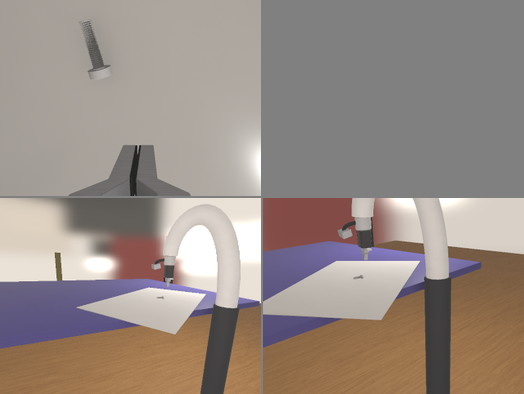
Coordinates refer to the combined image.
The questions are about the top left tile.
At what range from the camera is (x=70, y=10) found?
0.475ft

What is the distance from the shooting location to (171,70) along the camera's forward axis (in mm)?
152

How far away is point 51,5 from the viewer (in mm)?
145

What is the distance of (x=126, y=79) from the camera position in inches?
6.20

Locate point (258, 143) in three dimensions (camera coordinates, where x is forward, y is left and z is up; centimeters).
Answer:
(16.5, -10.2, -3.6)

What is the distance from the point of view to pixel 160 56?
149 millimetres

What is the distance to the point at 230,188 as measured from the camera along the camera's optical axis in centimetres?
18.3

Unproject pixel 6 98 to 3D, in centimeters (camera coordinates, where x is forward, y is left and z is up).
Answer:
(17.2, 8.6, 0.1)

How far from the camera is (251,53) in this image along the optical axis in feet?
0.464

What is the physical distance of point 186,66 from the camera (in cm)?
15.0

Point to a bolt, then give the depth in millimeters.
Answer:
[94,53], 143 millimeters
